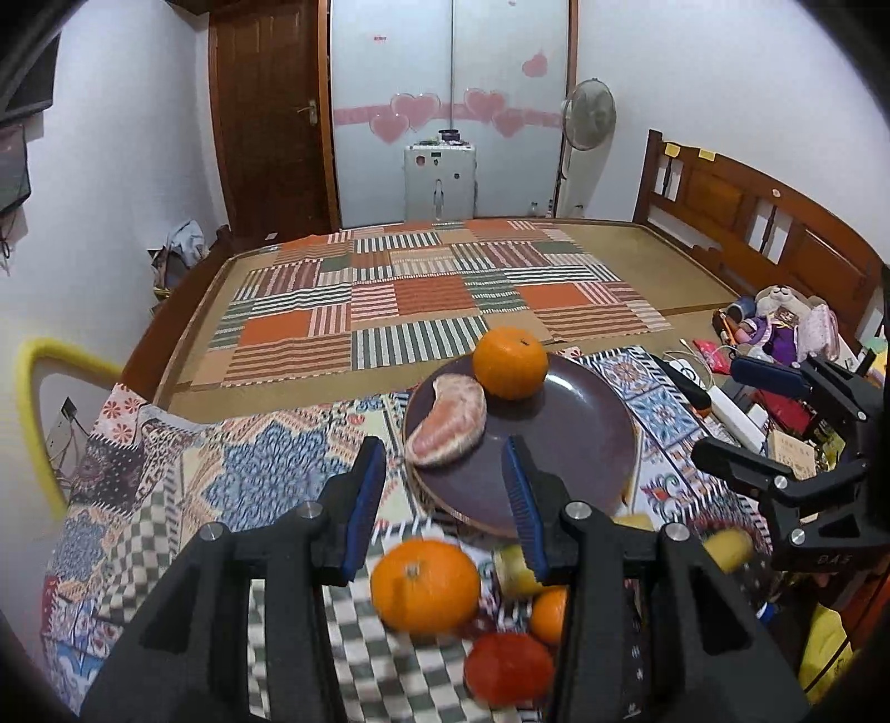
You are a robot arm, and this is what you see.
Prompt: Any idea how wide the peeled pink pomelo segment is?
Response: 4.4 centimetres.

Prompt: Between the dark purple plate at (576, 427) and the orange at (424, 583), what's the distance?
Response: 18.9 centimetres.

Prompt: Depth-wise, which is further back, the orange at (424, 583) or the dark purple plate?
Response: The dark purple plate.

